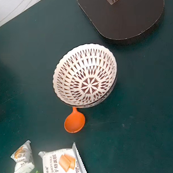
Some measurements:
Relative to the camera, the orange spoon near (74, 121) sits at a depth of 37.6 centimeters.
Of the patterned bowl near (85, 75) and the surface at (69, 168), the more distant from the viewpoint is the patterned bowl near (85, 75).
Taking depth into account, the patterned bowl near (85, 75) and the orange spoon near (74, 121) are 8.9 centimeters apart.
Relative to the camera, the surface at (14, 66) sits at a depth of 48.9 centimeters.
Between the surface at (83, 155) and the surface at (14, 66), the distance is 28.9 centimeters.
